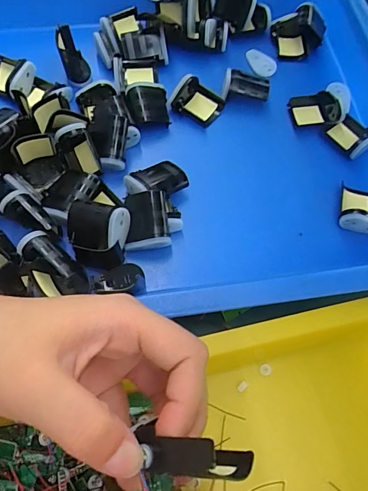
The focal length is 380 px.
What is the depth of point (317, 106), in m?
0.339
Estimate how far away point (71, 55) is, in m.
0.331
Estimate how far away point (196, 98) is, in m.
0.334
